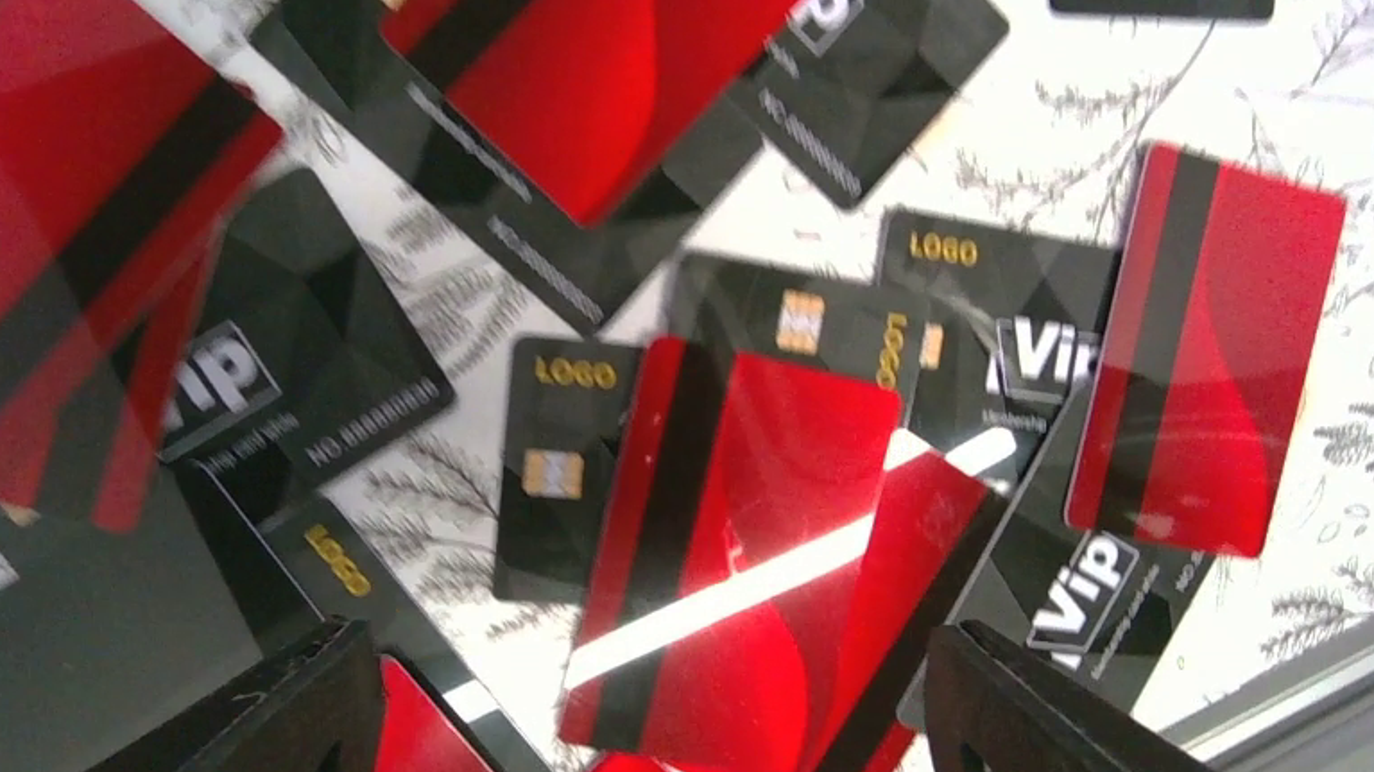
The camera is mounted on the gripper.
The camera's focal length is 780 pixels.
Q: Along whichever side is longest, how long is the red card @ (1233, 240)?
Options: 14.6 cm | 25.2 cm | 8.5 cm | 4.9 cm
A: 8.5 cm
